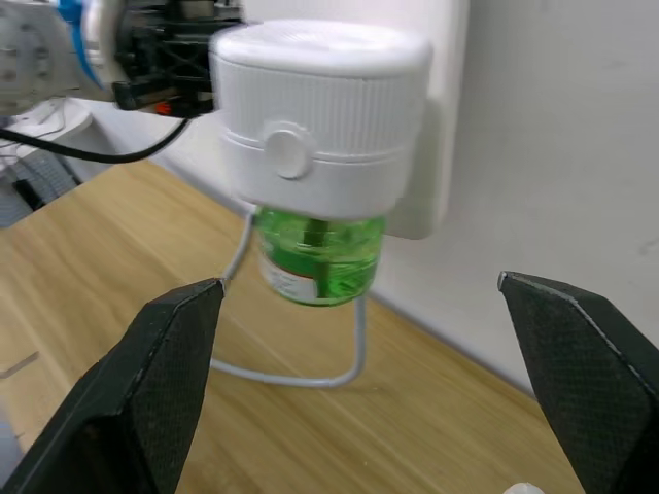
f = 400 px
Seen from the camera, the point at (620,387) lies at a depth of 6.3 cm.
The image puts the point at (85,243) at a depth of 51.3 cm.
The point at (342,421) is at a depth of 33.1 cm.
